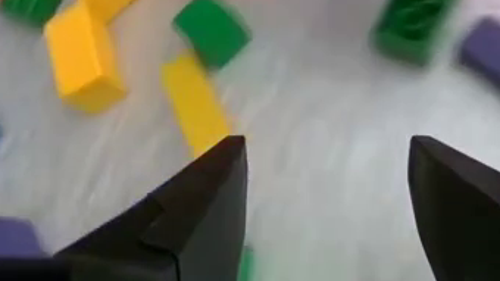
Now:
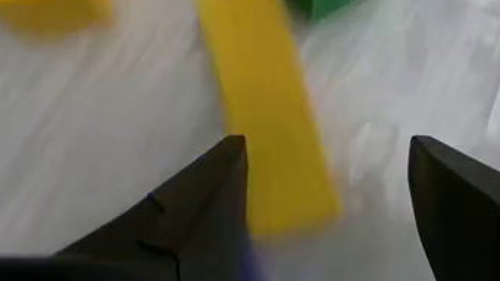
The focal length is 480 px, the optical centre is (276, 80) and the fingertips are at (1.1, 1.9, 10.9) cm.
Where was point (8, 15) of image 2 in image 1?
[79, 104]
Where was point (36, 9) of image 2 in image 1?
[89, 97]
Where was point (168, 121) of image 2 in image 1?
[158, 140]
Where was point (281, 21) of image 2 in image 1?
[199, 75]
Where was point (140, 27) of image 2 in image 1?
[138, 95]
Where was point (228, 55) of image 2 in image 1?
[178, 99]
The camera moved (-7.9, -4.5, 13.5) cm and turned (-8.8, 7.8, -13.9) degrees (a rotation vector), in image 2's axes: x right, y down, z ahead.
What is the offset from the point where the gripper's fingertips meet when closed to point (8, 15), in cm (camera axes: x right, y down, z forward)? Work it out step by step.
Same point in image 1: (79, 104)
Lens distortion: small
Without the rotation = (79, 104) rotated by (8.8, -7.8, 13.9) degrees = (4, -31)
Disparity in y = -31 - 15 = -46 px
Pixels from centre = -31 - 80 = -111 px
Depth = (focal length * move down - pixels from centre * move ahead) / disparity = (480 * (-4.5) - (-111) * 13.5) / (-46) = (-2160 - (-1498.5)) / (-46) = -661.5 / (-46) = 14.4 cm
Right of the camera = (x - centre x) * depth / focal length = (8 - 276) * 14.4 / 480 = -8.0 cm
Down from the camera = (y - centre y) * depth / focal length = (15 - 80) * 14.4 / 480 = -1.9 cm
From the fingertips = (right, down, depth) - fingertips = (-8.0, -1.9, 14.4) - (1.1, 1.9, 10.9) = (-9.1, -3.8, 3.5) cm
Between the fingers? no
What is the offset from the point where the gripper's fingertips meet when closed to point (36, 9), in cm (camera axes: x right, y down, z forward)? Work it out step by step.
Same point in image 1: (89, 97)
Lens distortion: small
Without the rotation = (89, 97) rotated by (8.8, -7.8, 13.9) degrees = (17, -35)
Disparity in y = -35 - 9 = -44 px
Pixels from centre = -35 - 80 = -115 px
Depth = (focal length * move down - pixels from centre * move ahead) / disparity = (480 * (-4.5) - (-115) * 13.5) / (-44) = (-2160 - (-1552.5)) / (-44) = -607.5 / (-44) = 13.8 cm
Right of the camera = (x - centre x) * depth / focal length = (36 - 276) * 13.8 / 480 = -6.9 cm
Down from the camera = (y - centre y) * depth / focal length = (9 - 80) * 13.8 / 480 = -2.0 cm
From the fingertips = (right, down, depth) - fingertips = (-6.9, -2.0, 13.8) - (1.1, 1.9, 10.9) = (-8.0, -3.9, 2.9) cm
Between the fingers? no
